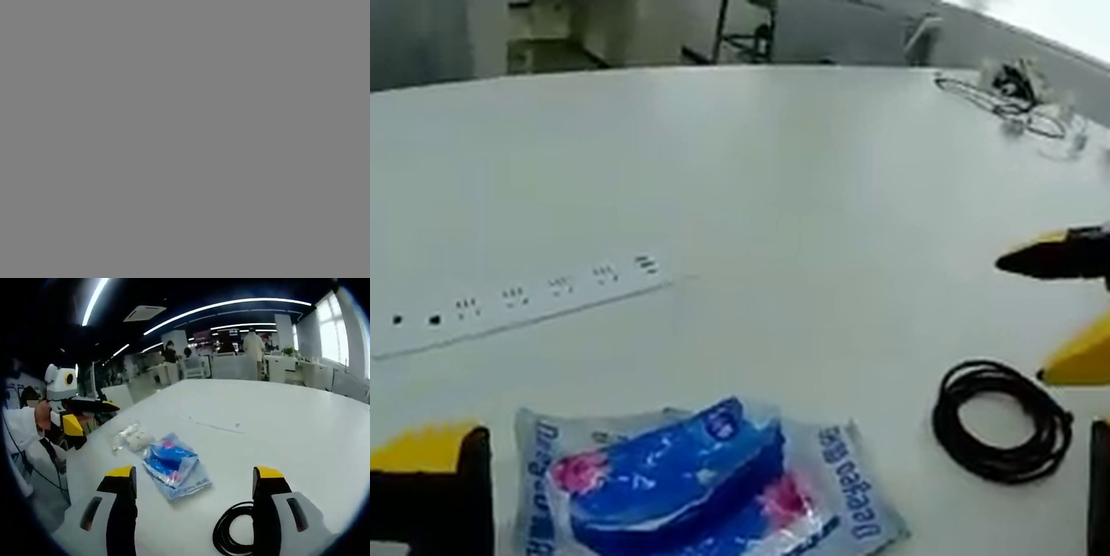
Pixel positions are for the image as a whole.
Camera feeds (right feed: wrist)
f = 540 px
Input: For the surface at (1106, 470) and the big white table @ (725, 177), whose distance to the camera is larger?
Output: the big white table @ (725, 177)
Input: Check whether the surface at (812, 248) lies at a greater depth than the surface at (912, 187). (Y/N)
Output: N
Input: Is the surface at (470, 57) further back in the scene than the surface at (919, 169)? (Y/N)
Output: Y
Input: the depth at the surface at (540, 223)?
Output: 512 mm
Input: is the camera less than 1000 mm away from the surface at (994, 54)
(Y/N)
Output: N
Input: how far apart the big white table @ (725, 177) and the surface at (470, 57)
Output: 708 mm
